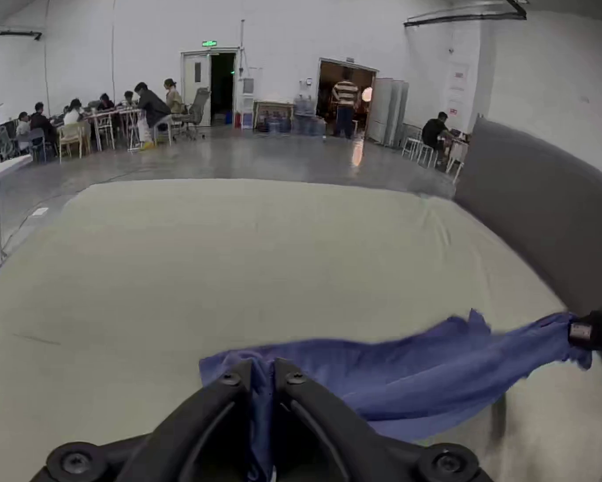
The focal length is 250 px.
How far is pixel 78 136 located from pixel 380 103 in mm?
6829

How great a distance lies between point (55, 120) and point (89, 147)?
1353mm

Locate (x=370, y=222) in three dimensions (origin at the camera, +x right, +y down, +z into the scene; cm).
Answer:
(24.7, -6.8, 87.6)

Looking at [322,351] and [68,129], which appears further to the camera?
[68,129]

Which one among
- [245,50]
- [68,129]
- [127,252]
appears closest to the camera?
[127,252]

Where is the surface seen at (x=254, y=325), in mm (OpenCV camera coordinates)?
(-83, 156, 436)

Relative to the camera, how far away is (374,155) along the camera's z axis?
4.86 m

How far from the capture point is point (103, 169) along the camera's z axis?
2.63 m

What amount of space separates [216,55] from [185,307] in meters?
6.82

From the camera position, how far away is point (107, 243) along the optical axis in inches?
22.35

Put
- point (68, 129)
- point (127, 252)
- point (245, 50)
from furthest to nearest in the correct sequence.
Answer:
point (245, 50) > point (68, 129) > point (127, 252)

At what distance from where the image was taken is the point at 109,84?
438.6 centimetres

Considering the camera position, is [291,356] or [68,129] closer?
[291,356]

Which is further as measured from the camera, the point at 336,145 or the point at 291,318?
the point at 336,145

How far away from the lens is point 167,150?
357.0 cm

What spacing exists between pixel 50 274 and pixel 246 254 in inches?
21.30

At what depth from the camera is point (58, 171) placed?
2.58 meters

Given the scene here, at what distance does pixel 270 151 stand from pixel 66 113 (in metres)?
3.90

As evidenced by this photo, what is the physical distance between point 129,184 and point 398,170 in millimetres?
4140

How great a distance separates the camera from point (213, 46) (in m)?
4.71

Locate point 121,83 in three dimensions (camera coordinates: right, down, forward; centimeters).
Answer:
(-439.2, -423.1, 449.5)

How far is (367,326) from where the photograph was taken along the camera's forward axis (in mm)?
472

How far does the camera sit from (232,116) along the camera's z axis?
592.0 centimetres
